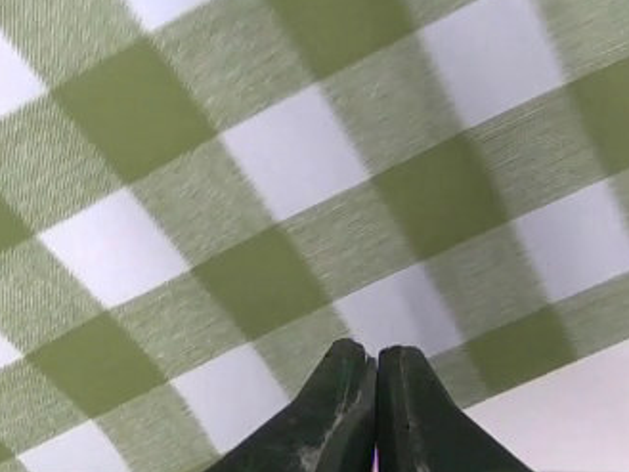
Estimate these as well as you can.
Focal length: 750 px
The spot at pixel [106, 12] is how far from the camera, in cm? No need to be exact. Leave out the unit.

15

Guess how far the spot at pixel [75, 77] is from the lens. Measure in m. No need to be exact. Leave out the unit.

0.16

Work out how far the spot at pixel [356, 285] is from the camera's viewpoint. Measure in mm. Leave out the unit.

182

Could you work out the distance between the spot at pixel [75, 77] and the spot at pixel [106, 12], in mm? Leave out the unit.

15

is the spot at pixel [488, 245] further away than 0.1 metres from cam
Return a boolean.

True

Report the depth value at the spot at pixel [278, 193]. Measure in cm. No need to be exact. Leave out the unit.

17

